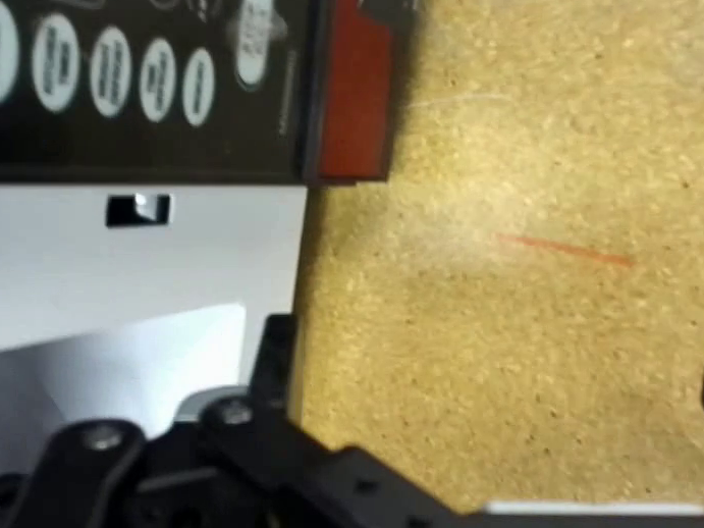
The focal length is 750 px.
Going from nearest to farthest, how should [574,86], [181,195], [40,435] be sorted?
[181,195] → [574,86] → [40,435]

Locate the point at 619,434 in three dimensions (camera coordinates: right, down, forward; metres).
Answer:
(0.090, 0.057, 0.250)

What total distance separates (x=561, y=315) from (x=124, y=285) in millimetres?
144

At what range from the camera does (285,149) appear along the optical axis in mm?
215

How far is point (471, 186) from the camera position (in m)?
0.27

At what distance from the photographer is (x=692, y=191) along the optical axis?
0.23 m

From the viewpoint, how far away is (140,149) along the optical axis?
172 mm

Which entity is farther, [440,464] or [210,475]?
[440,464]

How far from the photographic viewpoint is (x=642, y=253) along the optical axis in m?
0.24

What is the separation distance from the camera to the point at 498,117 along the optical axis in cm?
26.1

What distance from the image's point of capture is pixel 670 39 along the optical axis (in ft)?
0.76

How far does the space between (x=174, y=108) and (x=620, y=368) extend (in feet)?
0.54

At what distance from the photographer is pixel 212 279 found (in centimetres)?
24.2

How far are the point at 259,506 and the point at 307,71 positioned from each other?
0.14 metres

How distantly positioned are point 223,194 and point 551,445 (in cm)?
14.3

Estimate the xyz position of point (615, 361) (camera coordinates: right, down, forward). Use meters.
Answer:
(0.088, 0.032, 0.248)

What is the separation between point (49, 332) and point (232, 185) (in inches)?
2.37

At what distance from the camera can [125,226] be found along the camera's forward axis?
0.676 feet

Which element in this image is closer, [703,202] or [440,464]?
[703,202]

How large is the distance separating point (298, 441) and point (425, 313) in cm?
17.9

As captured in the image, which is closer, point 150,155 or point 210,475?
point 210,475

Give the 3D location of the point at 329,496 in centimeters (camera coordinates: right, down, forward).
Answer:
(-0.3, 2.8, 8.9)

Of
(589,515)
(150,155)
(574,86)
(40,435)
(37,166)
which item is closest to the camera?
(589,515)
